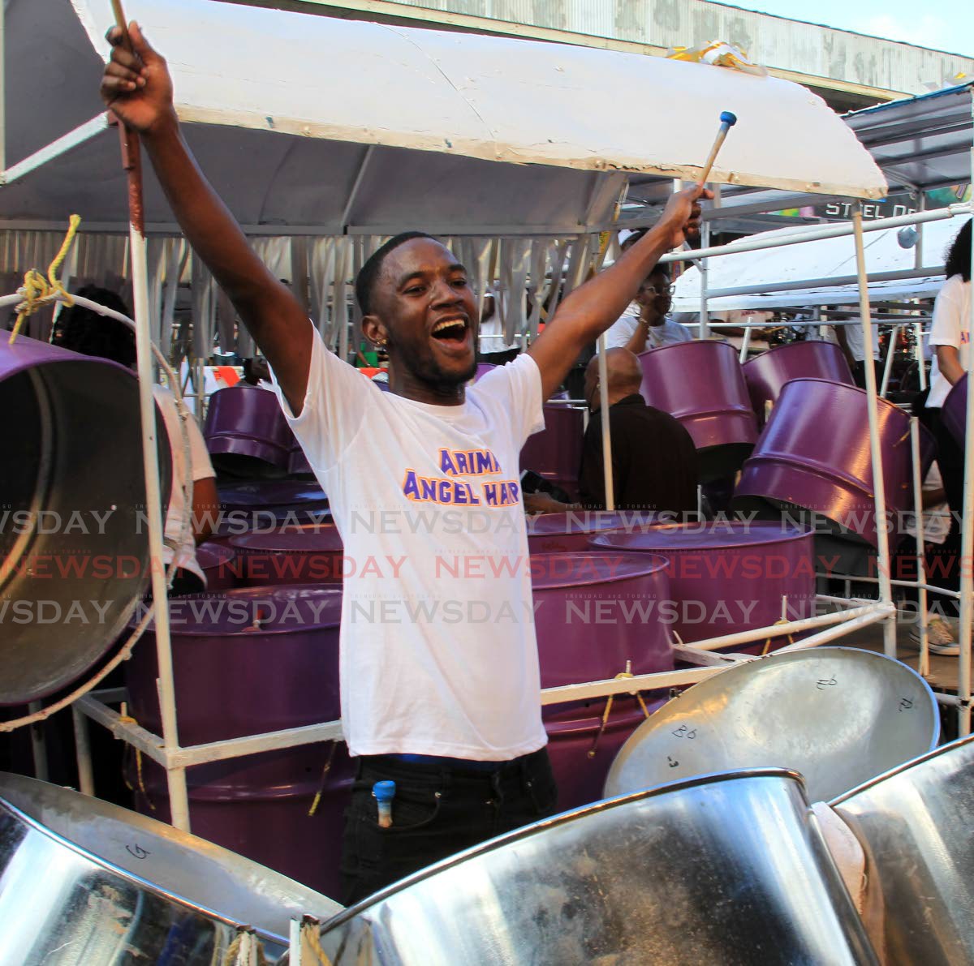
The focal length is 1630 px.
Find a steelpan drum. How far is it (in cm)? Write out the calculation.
Position in the image: (789, 723)
Edge pixels: (622, 747), (935, 700)
Span in pixels = sqrt((935 - 622)^2 + (747 - 700)^2) = 317 px
Actual span: about 65.8 cm
Distance = focal length * actual span / span in pixels = 1630 * 65.8 / 317 = 338.3 cm
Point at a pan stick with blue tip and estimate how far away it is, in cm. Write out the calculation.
Position in the image: (717, 145)
Edge pixels: (700, 186), (730, 112)
Span in pixels = sqrt((730 - 700)^2 + (186 - 112)^2) = 80 px
Actual span: about 16.9 cm
Distance = focal length * actual span / span in pixels = 1630 * 16.9 / 80 = 344.3 cm
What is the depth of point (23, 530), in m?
3.197
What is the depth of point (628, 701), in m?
3.624
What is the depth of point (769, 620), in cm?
405.5
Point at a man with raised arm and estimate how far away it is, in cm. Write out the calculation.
Position in the image: (408, 508)
Edge pixels: (135, 30), (490, 835)
Span in pixels = sqrt((490 - 135)^2 + (835 - 30)^2) = 880 px
Actual span: about 150.2 cm
Distance = focal length * actual span / span in pixels = 1630 * 150.2 / 880 = 278.2 cm
